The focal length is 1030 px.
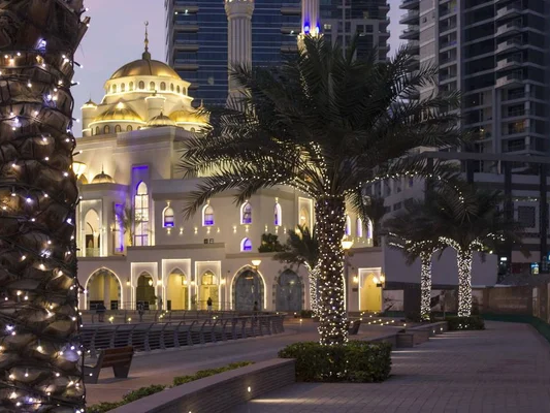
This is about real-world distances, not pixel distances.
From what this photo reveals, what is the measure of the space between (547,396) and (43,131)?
463 inches

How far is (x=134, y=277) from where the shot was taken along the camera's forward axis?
79.4 metres

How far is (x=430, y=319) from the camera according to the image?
4958cm

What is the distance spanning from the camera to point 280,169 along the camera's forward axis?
20.9 metres

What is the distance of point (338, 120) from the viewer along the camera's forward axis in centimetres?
1909

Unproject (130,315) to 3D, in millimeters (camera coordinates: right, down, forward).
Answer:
(-8954, 6747, 64068)

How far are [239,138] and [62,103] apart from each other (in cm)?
1316

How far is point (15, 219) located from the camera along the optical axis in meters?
6.85

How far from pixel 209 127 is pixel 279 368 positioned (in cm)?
595

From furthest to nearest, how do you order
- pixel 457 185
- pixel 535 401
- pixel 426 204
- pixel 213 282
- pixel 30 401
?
pixel 213 282 > pixel 426 204 > pixel 457 185 > pixel 535 401 > pixel 30 401

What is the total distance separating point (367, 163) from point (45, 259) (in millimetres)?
14071

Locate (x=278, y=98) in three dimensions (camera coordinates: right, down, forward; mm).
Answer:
(57, -1997, 19157)

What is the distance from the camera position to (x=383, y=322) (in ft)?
175

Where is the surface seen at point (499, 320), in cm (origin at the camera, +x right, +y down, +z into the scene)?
(1299, 658, 5984)

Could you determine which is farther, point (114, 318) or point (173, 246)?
point (173, 246)

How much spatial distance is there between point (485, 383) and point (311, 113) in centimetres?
593

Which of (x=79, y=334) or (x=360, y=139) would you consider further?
(x=360, y=139)

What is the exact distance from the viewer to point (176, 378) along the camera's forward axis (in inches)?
567

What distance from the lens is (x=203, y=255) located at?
76592 mm

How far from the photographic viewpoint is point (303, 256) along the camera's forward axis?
59.3 metres

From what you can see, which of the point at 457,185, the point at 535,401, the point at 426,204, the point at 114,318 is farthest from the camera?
the point at 114,318

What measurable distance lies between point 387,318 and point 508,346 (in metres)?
25.1

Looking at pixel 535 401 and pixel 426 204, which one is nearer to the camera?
pixel 535 401
